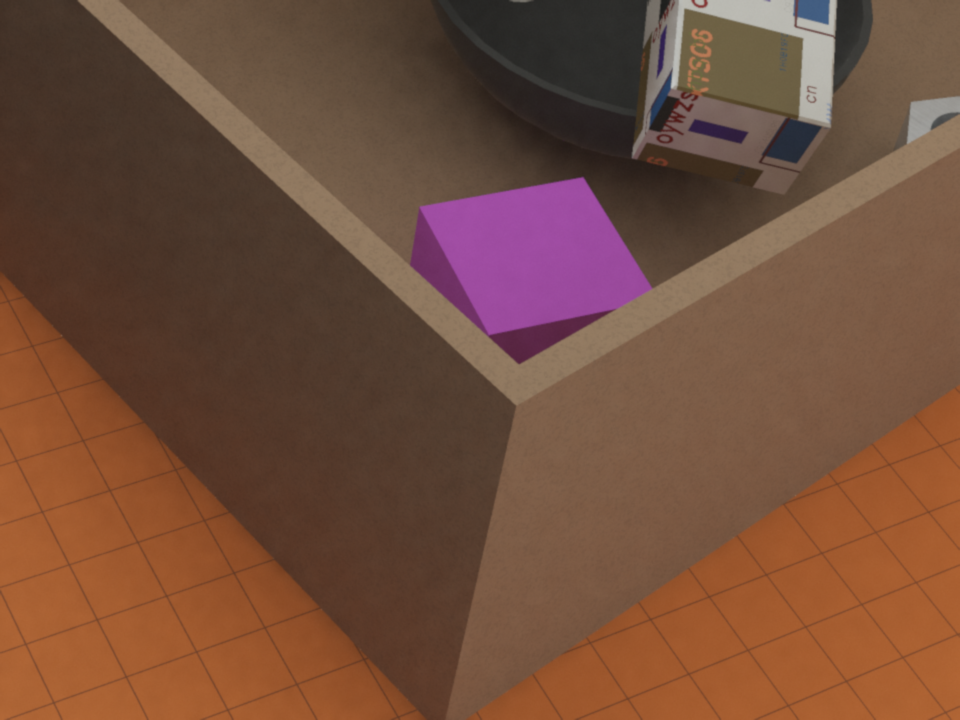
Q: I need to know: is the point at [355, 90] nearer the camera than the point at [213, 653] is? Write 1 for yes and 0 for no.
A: 0
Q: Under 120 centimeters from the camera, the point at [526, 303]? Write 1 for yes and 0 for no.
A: 1
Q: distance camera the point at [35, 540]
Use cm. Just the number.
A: 54
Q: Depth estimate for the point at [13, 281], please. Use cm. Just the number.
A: 59
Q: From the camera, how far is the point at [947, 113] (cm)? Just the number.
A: 67
